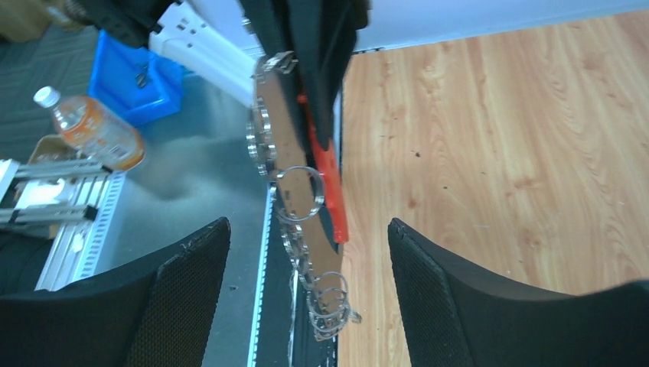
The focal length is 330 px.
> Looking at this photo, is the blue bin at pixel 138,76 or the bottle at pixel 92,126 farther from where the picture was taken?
The blue bin.
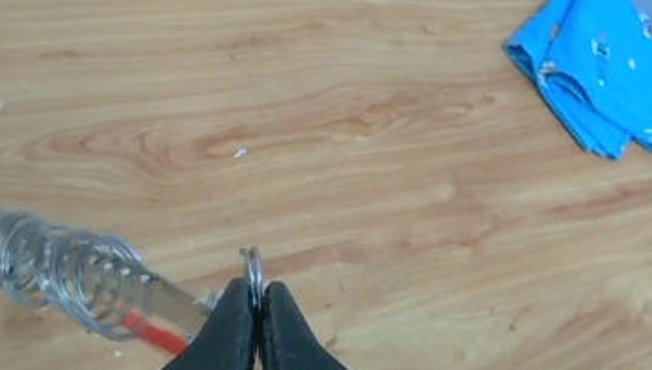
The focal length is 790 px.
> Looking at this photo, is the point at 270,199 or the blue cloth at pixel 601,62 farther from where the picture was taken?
The blue cloth at pixel 601,62.
